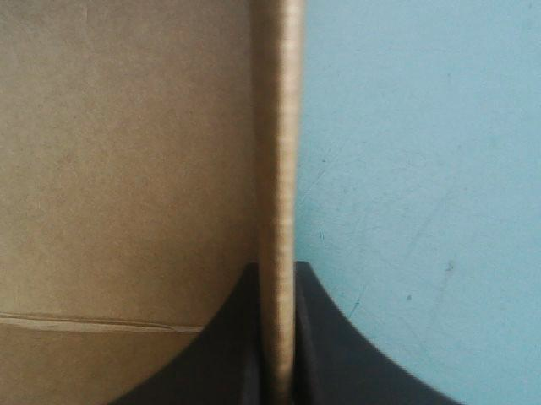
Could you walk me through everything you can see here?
A brown, cardboard-like surface with a crease fills the left side, and its blurry edge runs from top to bottom near the middle. To the right is a pale blue surface with small specks and scratches. A dark, out-of-focus shape rises from the bottom.
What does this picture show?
It shows a close-up of a brown, cardboard-like surface with a blurry vertical edge beside a scuffed pale blue surface, with a dark shape at the bottom.
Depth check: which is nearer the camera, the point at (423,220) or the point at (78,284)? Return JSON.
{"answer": "point at (78,284)"}
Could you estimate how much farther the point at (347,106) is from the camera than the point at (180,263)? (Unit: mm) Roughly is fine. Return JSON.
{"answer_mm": 152}
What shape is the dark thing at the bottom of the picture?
It looks roughly triangular, narrowing to a point toward the top.
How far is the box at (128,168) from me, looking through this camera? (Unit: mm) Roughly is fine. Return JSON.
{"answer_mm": 160}
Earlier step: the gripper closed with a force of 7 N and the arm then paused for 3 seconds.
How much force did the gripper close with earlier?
The gripper closed with a force of 7 N.
